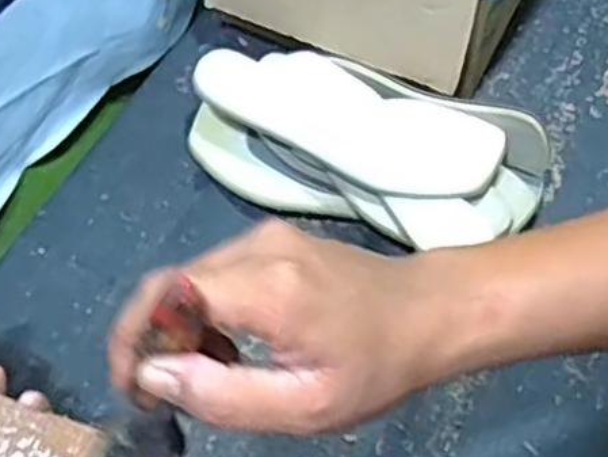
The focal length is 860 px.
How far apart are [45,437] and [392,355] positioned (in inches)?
7.10

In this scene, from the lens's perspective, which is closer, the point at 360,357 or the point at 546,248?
the point at 360,357

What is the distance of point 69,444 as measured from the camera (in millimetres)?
425

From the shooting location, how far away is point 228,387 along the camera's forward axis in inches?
12.86

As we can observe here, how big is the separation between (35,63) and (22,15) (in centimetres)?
6.2

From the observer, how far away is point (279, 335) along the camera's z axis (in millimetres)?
326

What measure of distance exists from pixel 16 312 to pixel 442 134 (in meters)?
0.34

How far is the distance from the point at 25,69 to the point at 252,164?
0.34m

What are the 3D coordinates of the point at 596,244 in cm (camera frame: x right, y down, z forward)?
(13.4, 0.7, 39.3)

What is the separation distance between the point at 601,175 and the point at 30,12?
57.4cm

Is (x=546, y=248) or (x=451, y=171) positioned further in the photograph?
(x=451, y=171)

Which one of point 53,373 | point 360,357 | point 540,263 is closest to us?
point 360,357

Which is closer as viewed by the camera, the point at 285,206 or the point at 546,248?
the point at 546,248

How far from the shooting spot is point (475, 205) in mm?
625

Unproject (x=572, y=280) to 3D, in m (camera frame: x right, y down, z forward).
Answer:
(0.118, 0.022, 0.378)

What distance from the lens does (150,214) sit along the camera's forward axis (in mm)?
688

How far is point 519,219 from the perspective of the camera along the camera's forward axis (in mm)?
642

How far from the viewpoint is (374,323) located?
1.121 ft

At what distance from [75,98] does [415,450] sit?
1.984ft

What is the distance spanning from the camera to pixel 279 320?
32.2 cm

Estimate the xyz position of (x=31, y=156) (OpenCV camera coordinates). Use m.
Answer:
(-0.309, -0.083, 0.998)

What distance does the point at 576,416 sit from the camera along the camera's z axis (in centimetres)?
60.9

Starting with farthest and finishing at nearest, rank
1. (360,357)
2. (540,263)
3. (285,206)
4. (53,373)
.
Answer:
1. (285,206)
2. (53,373)
3. (540,263)
4. (360,357)
